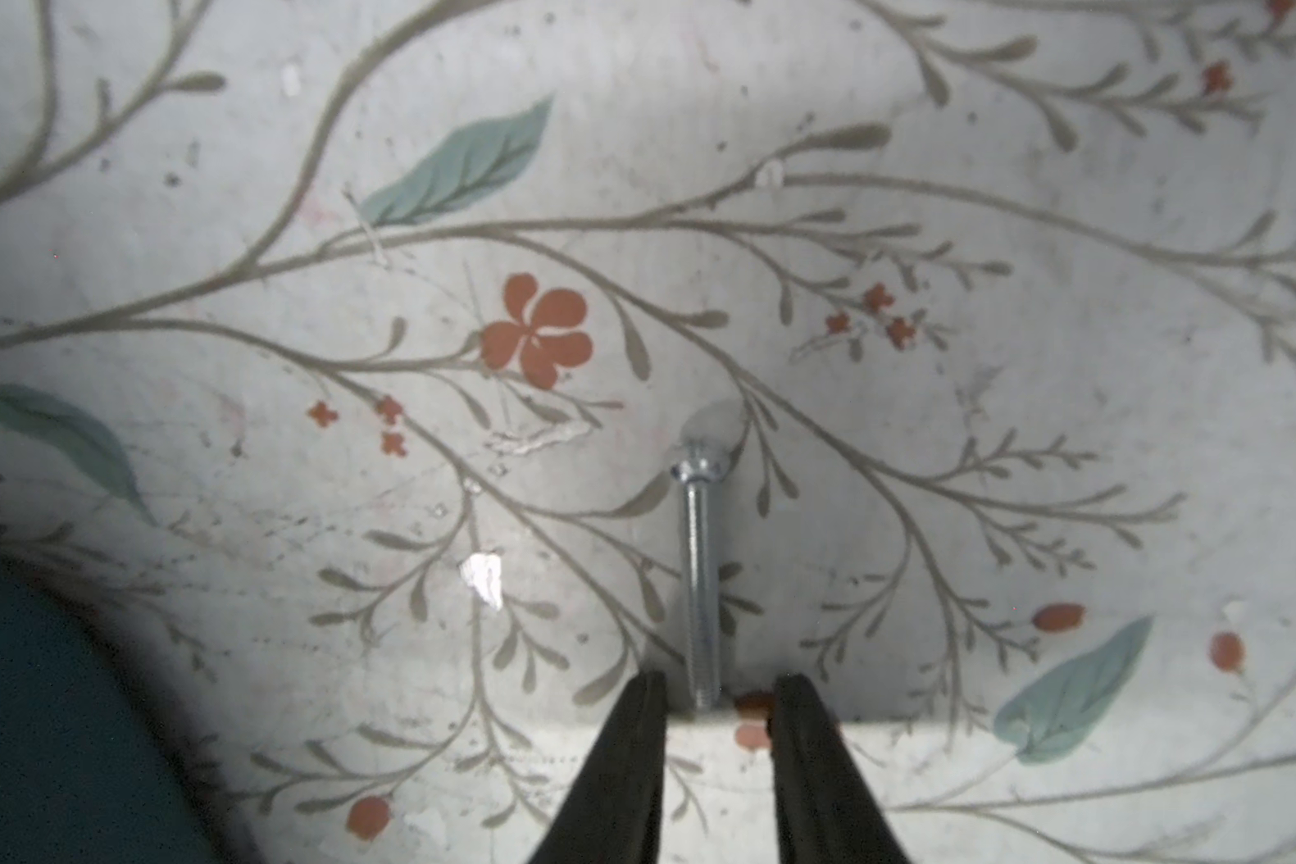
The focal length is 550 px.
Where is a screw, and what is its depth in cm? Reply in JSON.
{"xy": [702, 470], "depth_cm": 8.6}
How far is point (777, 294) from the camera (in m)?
0.08
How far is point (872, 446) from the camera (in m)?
0.09
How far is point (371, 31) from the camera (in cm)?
7.1
